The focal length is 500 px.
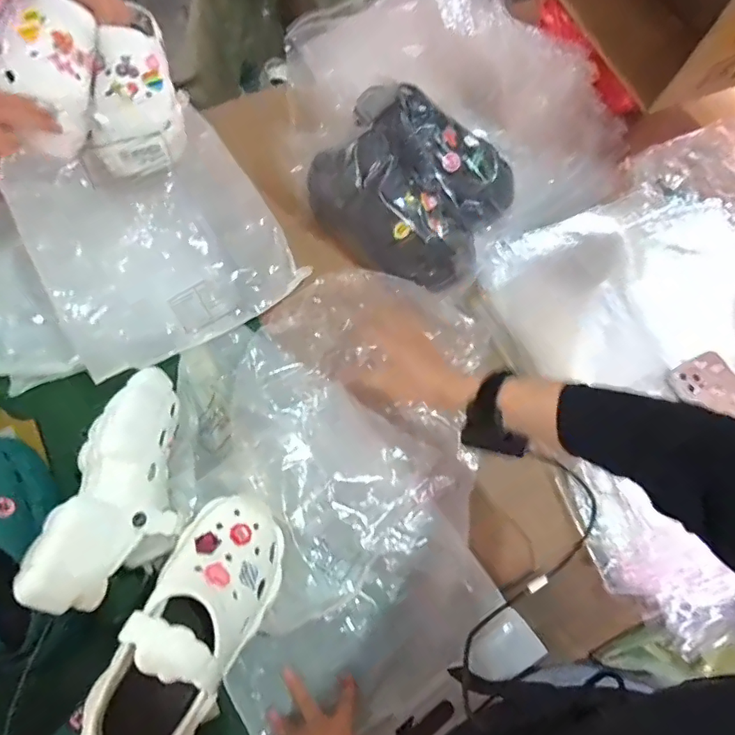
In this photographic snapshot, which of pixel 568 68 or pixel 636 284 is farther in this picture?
pixel 568 68

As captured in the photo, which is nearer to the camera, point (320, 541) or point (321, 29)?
point (320, 541)

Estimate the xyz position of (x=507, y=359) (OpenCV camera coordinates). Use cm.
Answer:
(19.6, -1.1, 69.9)

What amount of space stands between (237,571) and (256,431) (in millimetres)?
167

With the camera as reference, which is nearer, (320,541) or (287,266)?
(320,541)

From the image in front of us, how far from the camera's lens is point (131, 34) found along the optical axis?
0.648 m

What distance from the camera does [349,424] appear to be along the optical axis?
64.5 cm

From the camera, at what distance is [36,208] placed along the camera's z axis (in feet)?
2.027

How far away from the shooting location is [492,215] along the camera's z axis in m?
0.703

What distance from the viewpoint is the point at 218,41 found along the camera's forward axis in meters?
1.044

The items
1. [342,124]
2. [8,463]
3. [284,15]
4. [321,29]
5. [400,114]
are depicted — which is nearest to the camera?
[8,463]

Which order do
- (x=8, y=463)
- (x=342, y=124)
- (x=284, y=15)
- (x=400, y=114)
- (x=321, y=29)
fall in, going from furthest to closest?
(x=284, y=15), (x=321, y=29), (x=342, y=124), (x=400, y=114), (x=8, y=463)

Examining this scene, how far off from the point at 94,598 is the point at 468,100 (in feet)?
2.866

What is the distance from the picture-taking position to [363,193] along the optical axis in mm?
655

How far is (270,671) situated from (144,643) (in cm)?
21.6

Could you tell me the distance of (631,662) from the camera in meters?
0.572

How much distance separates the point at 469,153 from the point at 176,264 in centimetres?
42.3

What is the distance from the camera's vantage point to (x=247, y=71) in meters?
1.122

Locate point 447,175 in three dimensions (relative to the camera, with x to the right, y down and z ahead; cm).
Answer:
(10.9, -26.4, 68.8)

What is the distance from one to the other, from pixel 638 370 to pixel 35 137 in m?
0.789

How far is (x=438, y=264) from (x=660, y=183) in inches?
15.52

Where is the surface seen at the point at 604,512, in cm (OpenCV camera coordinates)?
(28.4, 17.5, 60.2)

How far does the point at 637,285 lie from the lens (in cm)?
67.5
